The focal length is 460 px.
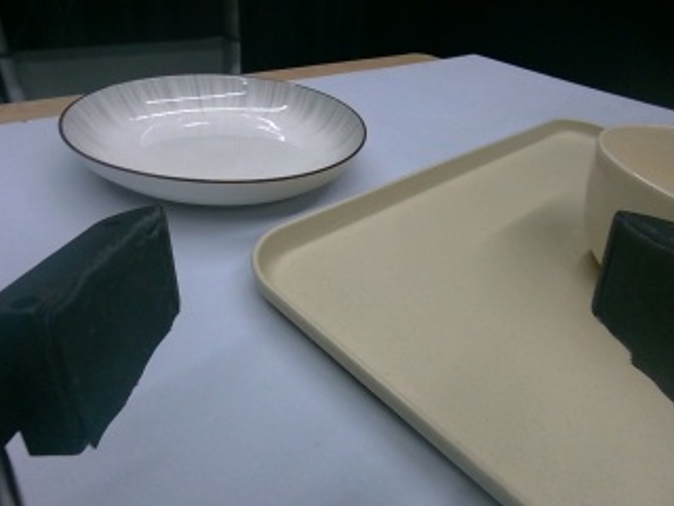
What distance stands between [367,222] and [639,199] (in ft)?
0.440

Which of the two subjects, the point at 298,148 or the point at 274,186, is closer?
the point at 274,186

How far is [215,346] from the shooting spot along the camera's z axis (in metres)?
0.180

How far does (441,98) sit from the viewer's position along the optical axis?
1.603 feet

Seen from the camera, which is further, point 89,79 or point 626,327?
point 89,79

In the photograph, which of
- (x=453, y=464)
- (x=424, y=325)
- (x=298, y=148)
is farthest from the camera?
(x=298, y=148)

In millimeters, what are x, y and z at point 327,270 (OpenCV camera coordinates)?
(-4, 9, 224)

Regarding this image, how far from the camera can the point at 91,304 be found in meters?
0.065

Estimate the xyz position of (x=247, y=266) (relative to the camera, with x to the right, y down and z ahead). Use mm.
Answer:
(-43, 7, 222)

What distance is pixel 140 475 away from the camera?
0.138 metres

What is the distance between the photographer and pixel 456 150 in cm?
36.9

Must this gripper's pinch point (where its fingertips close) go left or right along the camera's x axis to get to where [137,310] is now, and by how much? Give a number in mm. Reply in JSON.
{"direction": "left", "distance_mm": 41}

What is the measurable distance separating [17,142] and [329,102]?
209mm

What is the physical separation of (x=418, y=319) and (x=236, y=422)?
3.45 inches

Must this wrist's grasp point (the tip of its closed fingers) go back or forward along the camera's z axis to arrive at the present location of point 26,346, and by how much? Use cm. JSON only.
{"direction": "back", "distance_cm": 4.9}

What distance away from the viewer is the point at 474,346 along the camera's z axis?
0.190 meters

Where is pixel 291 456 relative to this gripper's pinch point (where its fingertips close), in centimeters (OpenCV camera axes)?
(-2.3, 6.9, 3.8)

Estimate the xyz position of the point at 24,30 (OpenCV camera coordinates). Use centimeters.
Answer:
(-91.0, -64.8, 135.8)

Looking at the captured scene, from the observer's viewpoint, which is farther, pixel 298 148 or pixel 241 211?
pixel 298 148

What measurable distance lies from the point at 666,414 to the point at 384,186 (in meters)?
0.176

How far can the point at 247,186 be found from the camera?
0.745 feet

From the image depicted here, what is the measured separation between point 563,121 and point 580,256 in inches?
8.67

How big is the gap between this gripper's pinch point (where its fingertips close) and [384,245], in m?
0.139

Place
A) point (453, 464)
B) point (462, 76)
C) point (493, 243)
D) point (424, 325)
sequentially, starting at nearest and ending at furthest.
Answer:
point (453, 464) < point (424, 325) < point (493, 243) < point (462, 76)

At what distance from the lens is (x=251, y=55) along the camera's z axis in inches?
71.61

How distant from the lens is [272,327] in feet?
0.625
